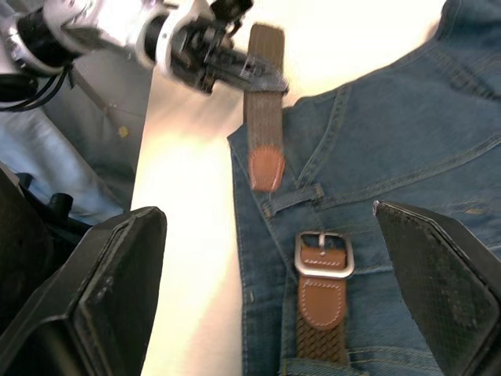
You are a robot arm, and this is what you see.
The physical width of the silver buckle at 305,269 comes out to 41 mm.
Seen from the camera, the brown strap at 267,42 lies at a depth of 299 mm.
